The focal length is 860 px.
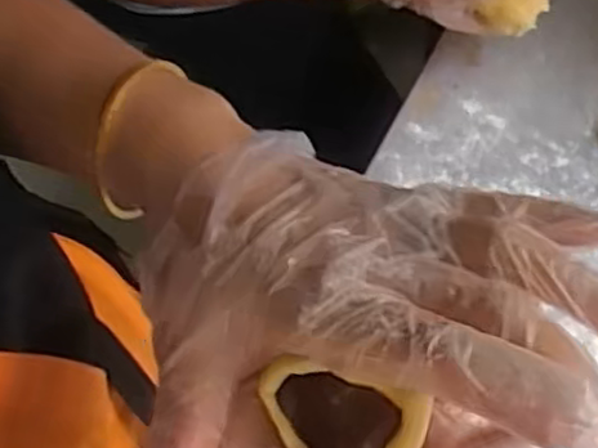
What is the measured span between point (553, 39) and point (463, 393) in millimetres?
653

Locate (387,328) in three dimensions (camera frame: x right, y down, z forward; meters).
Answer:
(0.026, 0.031, 0.256)

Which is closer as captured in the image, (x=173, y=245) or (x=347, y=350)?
(x=347, y=350)

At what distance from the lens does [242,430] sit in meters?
0.30

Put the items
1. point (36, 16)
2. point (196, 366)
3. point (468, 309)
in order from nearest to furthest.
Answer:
point (468, 309)
point (196, 366)
point (36, 16)

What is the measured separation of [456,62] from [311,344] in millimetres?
616

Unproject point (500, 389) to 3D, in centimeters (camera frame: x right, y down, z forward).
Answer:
(5.5, 4.5, 23.6)

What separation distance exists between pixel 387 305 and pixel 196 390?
0.240 ft

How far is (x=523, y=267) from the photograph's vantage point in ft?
0.89

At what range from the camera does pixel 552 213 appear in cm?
29.5

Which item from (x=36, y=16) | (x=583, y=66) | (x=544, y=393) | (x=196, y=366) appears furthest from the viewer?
(x=583, y=66)

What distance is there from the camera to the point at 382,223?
0.948 ft

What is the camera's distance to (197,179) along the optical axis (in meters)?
0.31

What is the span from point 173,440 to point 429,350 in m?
0.09

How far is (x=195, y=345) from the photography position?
0.29 m

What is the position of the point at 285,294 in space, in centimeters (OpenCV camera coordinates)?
(-0.4, 2.2, 27.6)

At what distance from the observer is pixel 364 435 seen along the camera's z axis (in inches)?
10.88

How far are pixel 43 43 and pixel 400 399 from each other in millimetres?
218

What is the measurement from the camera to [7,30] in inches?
14.52

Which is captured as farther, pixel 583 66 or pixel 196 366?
pixel 583 66

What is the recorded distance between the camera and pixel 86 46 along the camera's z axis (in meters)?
0.38

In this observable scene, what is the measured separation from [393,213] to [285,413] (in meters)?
0.08

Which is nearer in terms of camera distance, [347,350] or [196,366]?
[347,350]
